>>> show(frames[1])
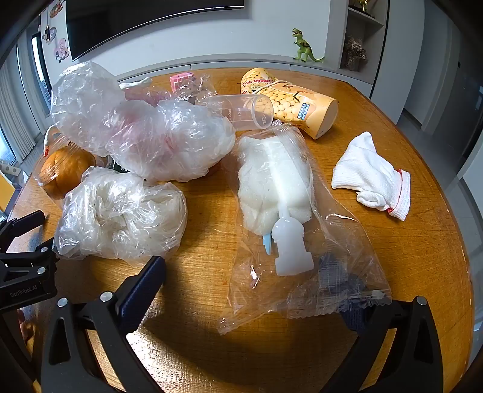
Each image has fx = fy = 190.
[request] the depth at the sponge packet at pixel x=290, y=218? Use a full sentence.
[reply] Relative to the camera, the sponge packet at pixel x=290, y=218 sits at a depth of 9.0 cm.
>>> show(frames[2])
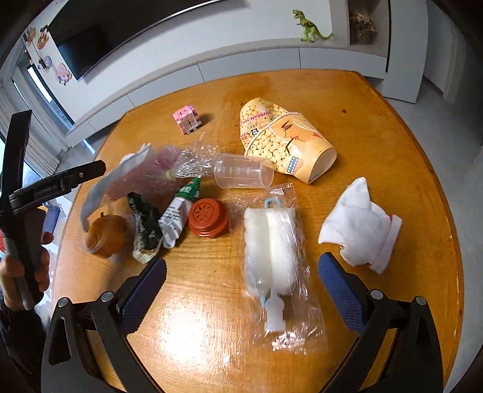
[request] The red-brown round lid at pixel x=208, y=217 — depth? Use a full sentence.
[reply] The red-brown round lid at pixel x=208, y=217 sits 17.3 cm from the camera.
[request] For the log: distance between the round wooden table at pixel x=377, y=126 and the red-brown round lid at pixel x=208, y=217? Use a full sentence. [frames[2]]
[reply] Between the round wooden table at pixel x=377, y=126 and the red-brown round lid at pixel x=208, y=217, the distance is 28.8 cm.
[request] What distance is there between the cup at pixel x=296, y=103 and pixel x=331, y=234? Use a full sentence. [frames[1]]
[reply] The 3D distance between the cup at pixel x=296, y=103 and pixel x=331, y=234 comes to 12.9 cm.
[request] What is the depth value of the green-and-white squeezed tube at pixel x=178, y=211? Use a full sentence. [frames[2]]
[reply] Relative to the camera, the green-and-white squeezed tube at pixel x=178, y=211 sits at a depth of 17.9 cm.
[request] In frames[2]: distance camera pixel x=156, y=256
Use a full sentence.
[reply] The camera sees pixel x=156, y=256 at a depth of 19.8 cm.
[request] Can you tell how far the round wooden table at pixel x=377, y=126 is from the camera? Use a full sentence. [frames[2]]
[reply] Along the camera's viewing axis, the round wooden table at pixel x=377, y=126 is 22.0 cm out.
